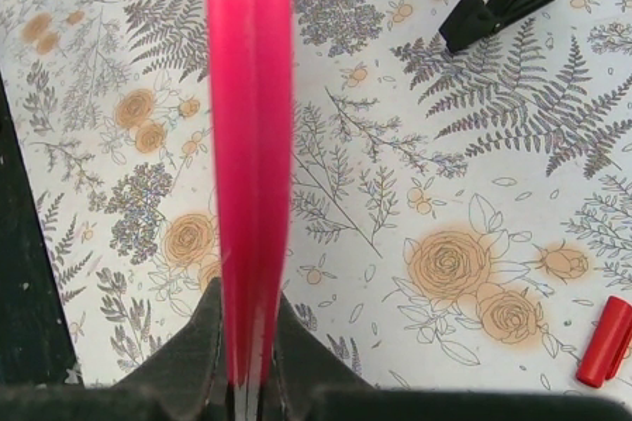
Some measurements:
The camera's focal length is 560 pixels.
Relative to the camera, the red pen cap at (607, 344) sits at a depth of 24.9cm.
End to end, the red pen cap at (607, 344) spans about 4.3cm.
